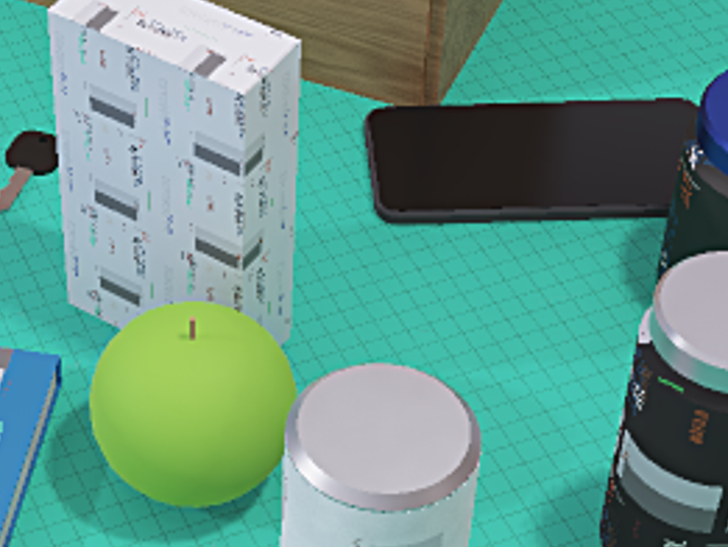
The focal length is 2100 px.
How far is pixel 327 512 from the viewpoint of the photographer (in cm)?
70.5

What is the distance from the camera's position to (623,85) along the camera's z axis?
1044 mm

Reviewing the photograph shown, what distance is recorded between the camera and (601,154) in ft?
3.261

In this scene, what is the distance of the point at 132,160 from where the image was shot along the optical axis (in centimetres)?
83.4

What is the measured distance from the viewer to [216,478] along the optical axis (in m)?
0.804

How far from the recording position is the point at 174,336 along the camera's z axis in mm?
806

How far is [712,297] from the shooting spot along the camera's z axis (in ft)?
2.466
